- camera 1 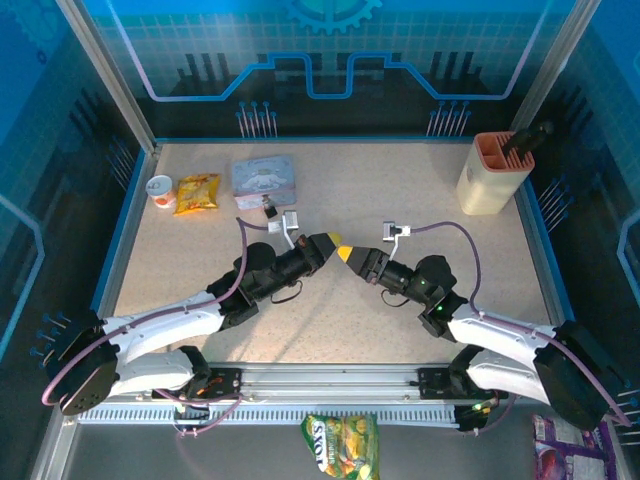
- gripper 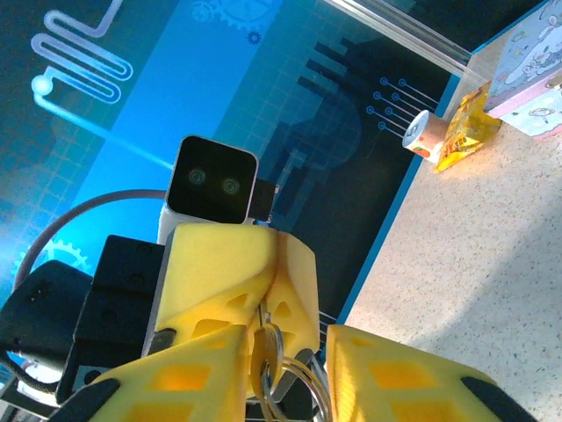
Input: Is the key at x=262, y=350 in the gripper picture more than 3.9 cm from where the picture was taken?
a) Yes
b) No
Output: a) Yes
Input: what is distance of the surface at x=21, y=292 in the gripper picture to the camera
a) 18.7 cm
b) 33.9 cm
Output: a) 18.7 cm
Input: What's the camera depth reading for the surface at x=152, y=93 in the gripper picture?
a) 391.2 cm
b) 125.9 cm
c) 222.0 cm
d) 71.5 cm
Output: d) 71.5 cm
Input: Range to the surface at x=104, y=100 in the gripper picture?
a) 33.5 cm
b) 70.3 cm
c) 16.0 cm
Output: b) 70.3 cm
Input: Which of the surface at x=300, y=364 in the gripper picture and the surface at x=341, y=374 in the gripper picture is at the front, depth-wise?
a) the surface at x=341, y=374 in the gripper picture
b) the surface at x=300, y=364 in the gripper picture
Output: a) the surface at x=341, y=374 in the gripper picture
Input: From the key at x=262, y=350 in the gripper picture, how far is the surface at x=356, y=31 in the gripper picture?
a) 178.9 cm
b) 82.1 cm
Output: b) 82.1 cm
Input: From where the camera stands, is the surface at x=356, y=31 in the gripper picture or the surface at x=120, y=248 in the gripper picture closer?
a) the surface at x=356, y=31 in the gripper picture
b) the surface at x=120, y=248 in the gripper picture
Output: b) the surface at x=120, y=248 in the gripper picture
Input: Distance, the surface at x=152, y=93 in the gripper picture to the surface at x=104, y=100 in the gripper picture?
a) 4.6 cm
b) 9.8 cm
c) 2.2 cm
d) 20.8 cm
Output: b) 9.8 cm
